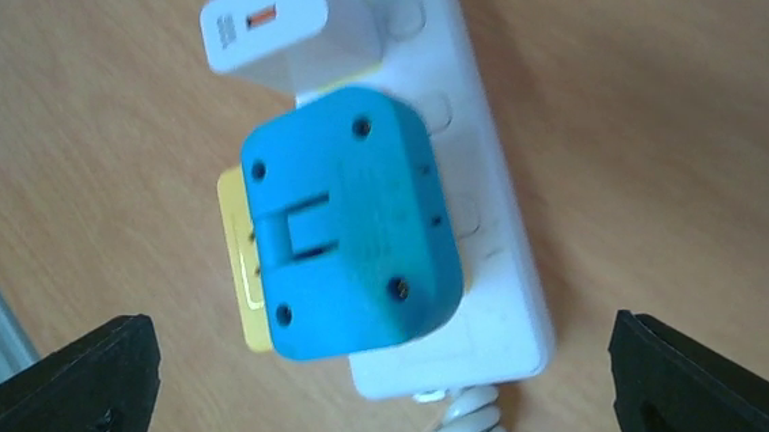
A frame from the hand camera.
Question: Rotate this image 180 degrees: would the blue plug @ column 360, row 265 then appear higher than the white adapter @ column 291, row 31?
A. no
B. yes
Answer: B

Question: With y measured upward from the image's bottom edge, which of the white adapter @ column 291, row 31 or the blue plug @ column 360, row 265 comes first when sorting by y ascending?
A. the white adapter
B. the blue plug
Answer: B

